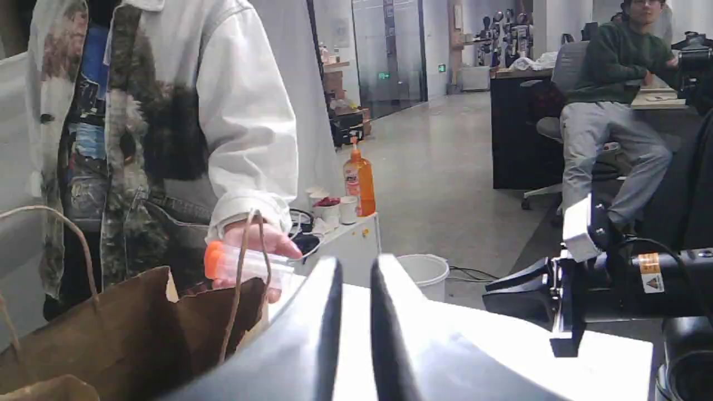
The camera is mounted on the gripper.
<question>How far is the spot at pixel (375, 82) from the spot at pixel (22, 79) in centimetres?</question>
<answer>Roughly 575cm in a straight line.</answer>
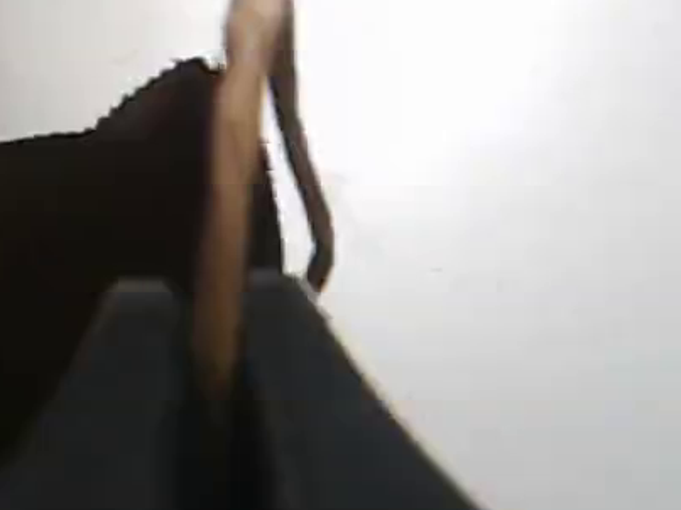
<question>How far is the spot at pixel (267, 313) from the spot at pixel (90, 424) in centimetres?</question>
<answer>Roughly 2cm in a straight line.</answer>
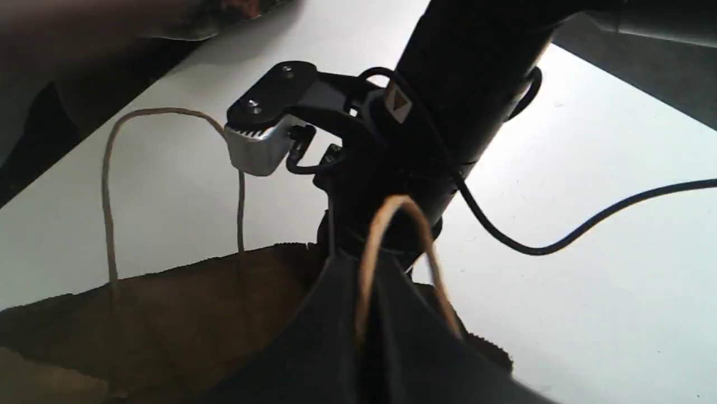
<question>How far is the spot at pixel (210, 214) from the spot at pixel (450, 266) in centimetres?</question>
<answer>Roughly 24cm in a straight line.</answer>
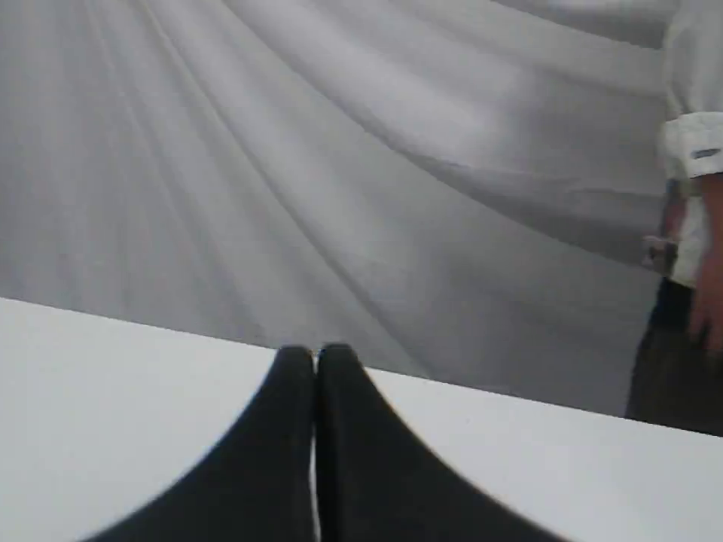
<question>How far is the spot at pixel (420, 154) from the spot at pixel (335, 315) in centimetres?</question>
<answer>Roughly 24cm in a straight line.</answer>
